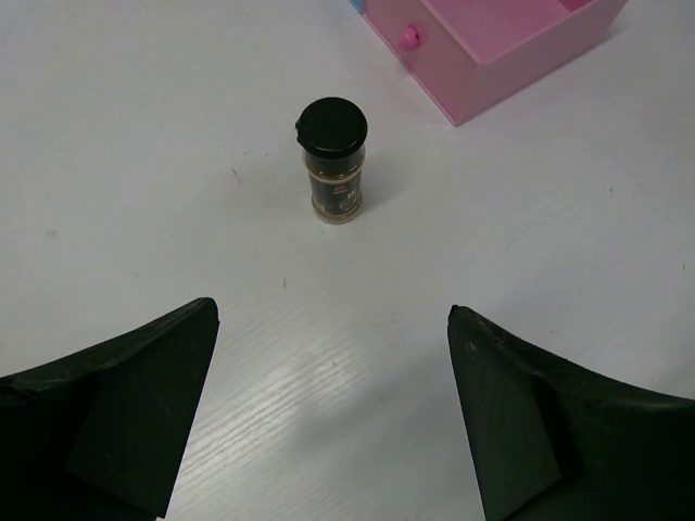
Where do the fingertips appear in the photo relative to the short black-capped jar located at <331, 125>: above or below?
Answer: below
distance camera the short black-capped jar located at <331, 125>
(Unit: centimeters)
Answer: ~24.4 cm
